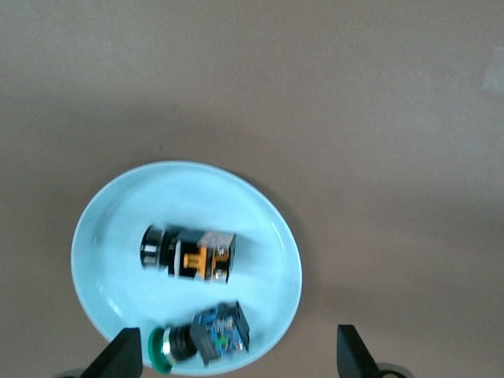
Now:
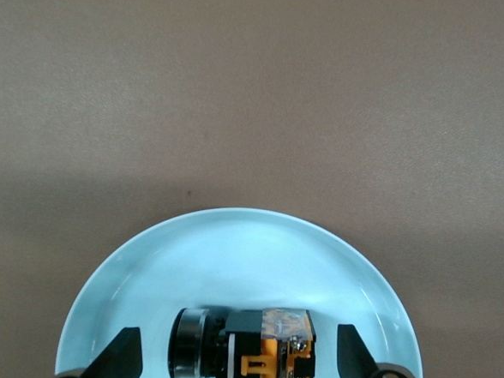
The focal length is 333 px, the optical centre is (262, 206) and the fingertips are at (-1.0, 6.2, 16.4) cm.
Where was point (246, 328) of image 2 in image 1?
[189, 240]
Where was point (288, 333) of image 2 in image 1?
[215, 246]
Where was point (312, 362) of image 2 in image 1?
[228, 264]
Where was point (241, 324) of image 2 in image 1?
[187, 237]
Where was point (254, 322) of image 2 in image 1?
[195, 237]
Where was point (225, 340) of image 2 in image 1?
[174, 245]
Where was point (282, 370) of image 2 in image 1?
[209, 266]
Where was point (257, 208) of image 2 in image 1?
[208, 163]
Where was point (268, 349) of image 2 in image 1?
[201, 253]
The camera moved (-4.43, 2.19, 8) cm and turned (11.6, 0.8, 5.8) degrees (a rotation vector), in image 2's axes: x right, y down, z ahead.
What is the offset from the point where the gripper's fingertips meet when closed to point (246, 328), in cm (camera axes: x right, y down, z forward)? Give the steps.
Same point in image 1: (189, 240)
Lens distortion: small
Corrected for the turn = (189, 240) rotated by (-11.6, -0.8, -5.8) degrees = (188, 319)
Disparity in x = 188 − 246 = -58 px
Pixels from centre = 188 − 262 = -74 px
Depth = (focal length × move right − pixels from centre × move ahead) / disparity = (333 × (-4.43) − (-74) × 8) / (-58) = (-1475.19 − (-592)) / (-58) = -883.19 / (-58) = 15.2 cm
Right of the camera = (x − centre x) × depth / focal length = (246 − 262) × 15.2 / 333 = -0.7 cm
Down from the camera = (y − centre y) × depth / focal length = (328 − 206) × 15.2 / 333 = 5.6 cm
Offset = (right, down, depth) − fingertips = (-0.7, 5.6, 15.2) − (-1.0, 6.2, 16.4) = (0.3, -0.6, -1.2) cm
Between the fingers? yes
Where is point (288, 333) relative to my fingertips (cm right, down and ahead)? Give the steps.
Same point in image 1: (215, 246)
Lens distortion: small
Corrected for the turn = (215, 246) rotated by (-11.6, -0.8, -5.8) degrees = (216, 322)
Disparity in x = 216 − 288 = -72 px
Pixels from centre = 216 − 262 = -46 px
Depth = (focal length × move right − pixels from centre × move ahead) / disparity = (333 × (-4.43) − (-46) × 8) / (-72) = (-1475.19 − (-368)) / (-72) = -1107.19 / (-72) = 15.4 cm
Right of the camera = (x − centre x) × depth / focal length = (288 − 262) × 15.4 / 333 = 1.2 cm
Down from the camera = (y − centre y) × depth / focal length = (333 − 206) × 15.4 / 333 = 5.9 cm
Offset = (right, down, depth) − fingertips = (1.2, 5.9, 15.4) − (-1.0, 6.2, 16.4) = (2.2, -0.3, -1.0) cm
Between the fingers? maybe
